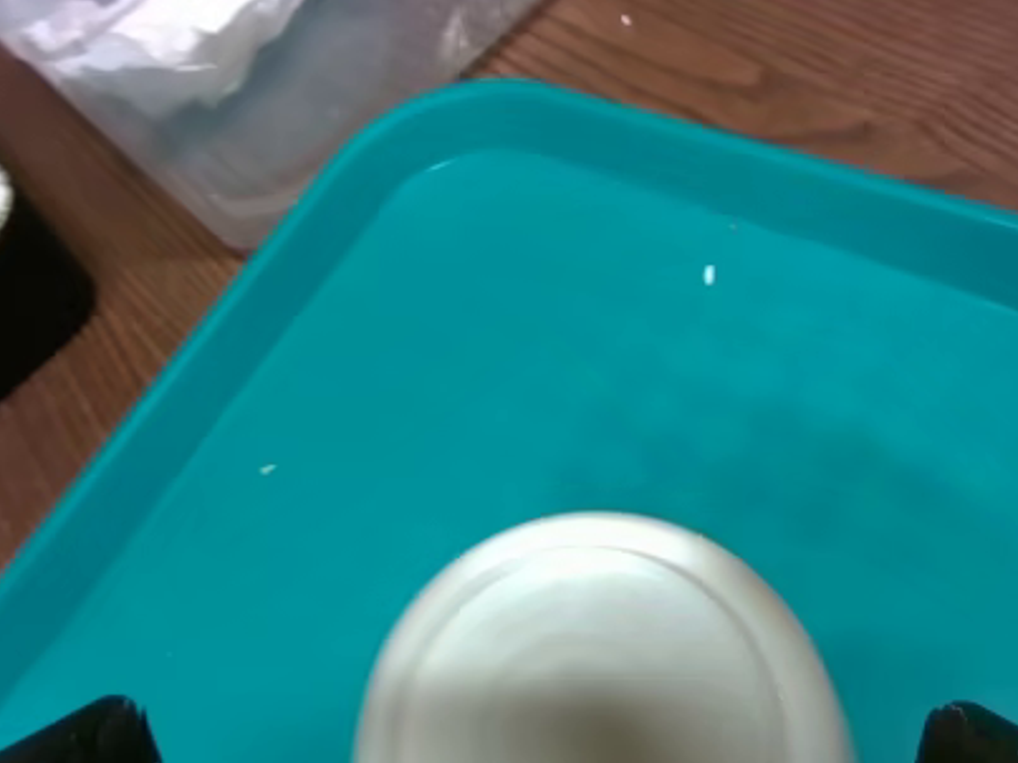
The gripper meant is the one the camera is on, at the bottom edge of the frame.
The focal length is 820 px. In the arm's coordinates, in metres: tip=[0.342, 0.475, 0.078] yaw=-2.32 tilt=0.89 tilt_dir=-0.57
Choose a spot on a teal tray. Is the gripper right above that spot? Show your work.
Teal tray: at (582, 306)
Where the gripper would land: (531, 745)
Offset right in the picture ≈ -0.006 m, ignoring height (the point only appears right of the landing spot because of the viewpoint)
Offset up in the picture ≈ 0.119 m
Picture right, in the arm's axes = (cos(yaw), sin(yaw)) = (cos(-2.32), sin(-2.32)) = (-0.681, -0.732)
Picture up, in the arm's axes = (-sin(yaw), cos(yaw)) = (0.732, -0.681)
Move = offset right · picture right + offset up · picture up = -0.006 · (-0.681, -0.732) + 0.119 · (0.732, -0.681) = (0.091, -0.077) m
Goal = tip + move = (0.342, 0.475) + (0.091, -0.077) = (0.433, 0.398) m
Distance to move = √(0.091² + (-0.077)²) = 0.119 m
Lined up (within 0.02 m)? 0.119 ≥ 0.02, so no
